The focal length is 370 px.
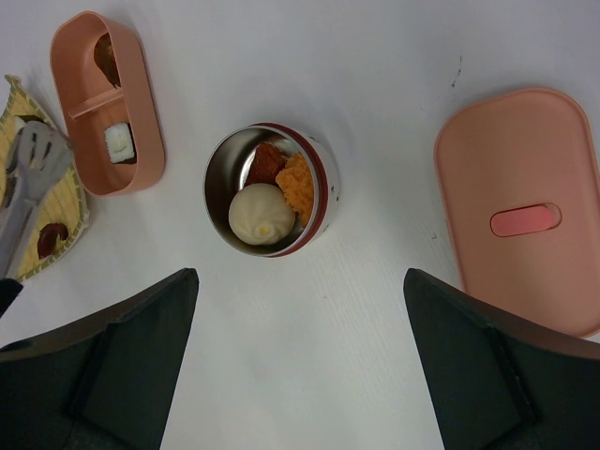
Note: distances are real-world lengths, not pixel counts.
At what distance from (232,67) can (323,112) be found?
109 mm

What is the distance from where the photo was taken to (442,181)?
0.293m

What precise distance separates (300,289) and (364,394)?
119mm

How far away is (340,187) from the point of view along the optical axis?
1.093 ft

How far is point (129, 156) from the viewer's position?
397 millimetres

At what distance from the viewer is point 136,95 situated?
1.245ft

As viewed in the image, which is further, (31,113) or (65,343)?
(31,113)

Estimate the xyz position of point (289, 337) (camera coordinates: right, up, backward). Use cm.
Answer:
(-1.5, -11.2, -38.0)

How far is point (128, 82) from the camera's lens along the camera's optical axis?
1.224ft

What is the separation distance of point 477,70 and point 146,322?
28.6 centimetres

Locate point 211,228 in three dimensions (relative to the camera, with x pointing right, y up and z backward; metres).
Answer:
(-0.101, 0.001, -0.400)

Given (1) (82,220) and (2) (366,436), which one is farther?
(1) (82,220)

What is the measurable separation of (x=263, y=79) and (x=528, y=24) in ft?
0.712

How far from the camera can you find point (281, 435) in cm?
40.4

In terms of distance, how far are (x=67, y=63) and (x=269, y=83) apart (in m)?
0.253

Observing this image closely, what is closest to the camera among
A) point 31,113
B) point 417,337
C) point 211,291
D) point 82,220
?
point 417,337

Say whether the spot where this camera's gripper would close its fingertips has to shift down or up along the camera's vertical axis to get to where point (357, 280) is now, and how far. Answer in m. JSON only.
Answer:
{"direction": "down", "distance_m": 0.028}

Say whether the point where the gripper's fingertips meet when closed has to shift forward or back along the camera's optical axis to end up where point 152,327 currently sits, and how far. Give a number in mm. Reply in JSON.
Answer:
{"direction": "back", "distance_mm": 43}

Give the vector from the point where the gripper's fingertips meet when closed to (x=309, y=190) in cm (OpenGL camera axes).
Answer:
(0.7, 5.1, -15.6)

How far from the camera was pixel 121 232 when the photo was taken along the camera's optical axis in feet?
1.503

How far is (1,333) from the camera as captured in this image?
61.5 cm

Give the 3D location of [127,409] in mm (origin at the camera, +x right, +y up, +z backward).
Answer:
(-44, -45, -91)

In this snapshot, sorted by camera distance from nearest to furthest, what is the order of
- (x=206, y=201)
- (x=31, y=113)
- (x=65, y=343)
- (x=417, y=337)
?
(x=65, y=343), (x=417, y=337), (x=206, y=201), (x=31, y=113)

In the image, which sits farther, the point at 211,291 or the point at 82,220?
the point at 82,220

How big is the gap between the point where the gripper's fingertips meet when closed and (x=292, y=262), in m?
0.216

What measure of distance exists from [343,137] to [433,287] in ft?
0.754

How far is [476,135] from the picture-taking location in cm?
27.8
